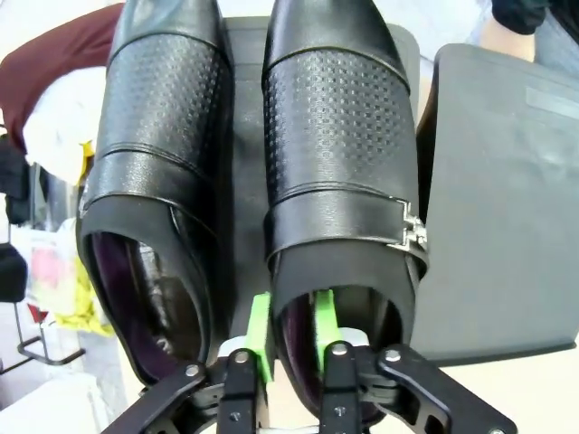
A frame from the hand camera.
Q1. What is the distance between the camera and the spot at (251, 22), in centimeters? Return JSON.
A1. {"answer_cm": 19.1}

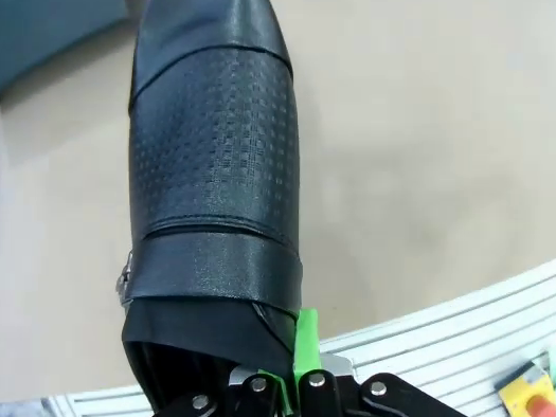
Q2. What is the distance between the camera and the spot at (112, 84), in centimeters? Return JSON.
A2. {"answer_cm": 35.4}

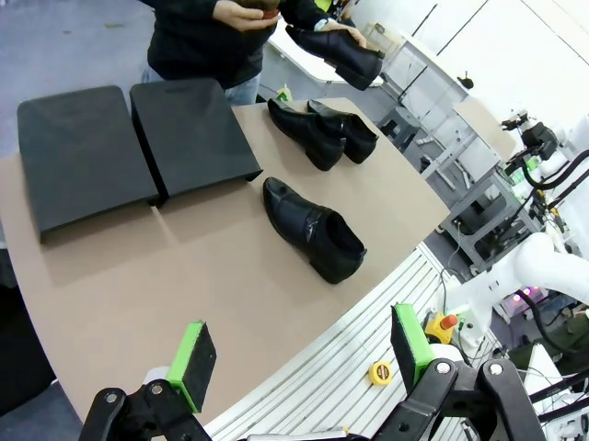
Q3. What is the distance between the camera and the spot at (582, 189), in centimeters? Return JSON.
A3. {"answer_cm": 236.2}

